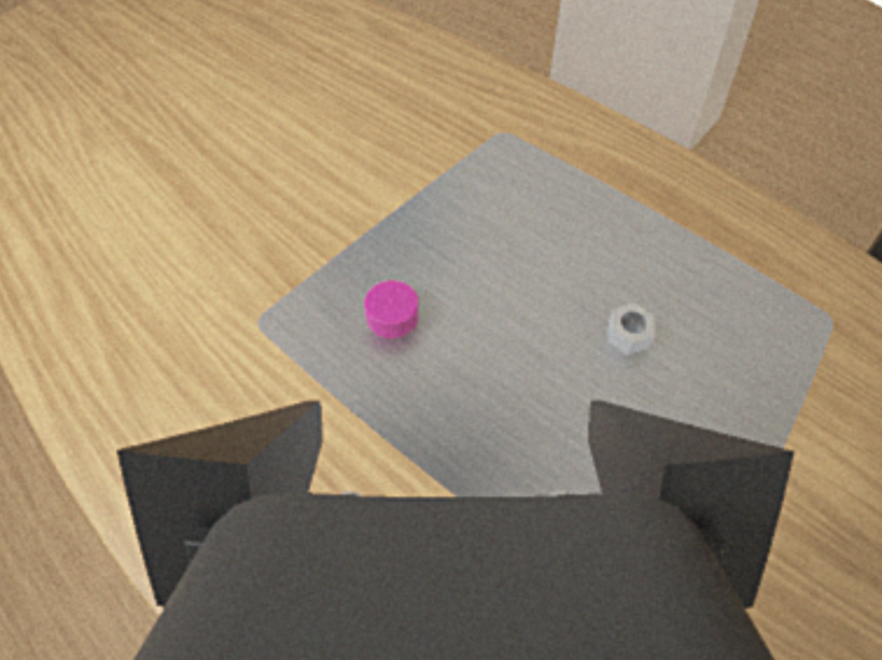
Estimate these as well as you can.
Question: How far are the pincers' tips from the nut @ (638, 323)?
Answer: The nut @ (638, 323) is located 16.6 inches from the end effector's fingertips.

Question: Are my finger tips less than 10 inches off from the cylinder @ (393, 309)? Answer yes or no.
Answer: no

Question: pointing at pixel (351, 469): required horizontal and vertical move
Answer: The planar move that aligns the end effector with pixel (351, 469) is 3.2 inches left and 6.8 inches down.

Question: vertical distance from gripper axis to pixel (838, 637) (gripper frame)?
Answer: The gripper's vertical error to pixel (838, 637), expressed in its own frame, is 11.3 inches down.

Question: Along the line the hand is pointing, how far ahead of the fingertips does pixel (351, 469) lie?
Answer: Measured along the approach axis, the fingertips are short of pixel (351, 469) by 10.6 inches.

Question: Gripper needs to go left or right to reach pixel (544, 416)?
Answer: For alignment with pixel (544, 416), the direction of travel is right.

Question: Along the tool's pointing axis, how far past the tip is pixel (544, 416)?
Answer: The approach depth from the fingertips to pixel (544, 416) is about 12.2 inches.

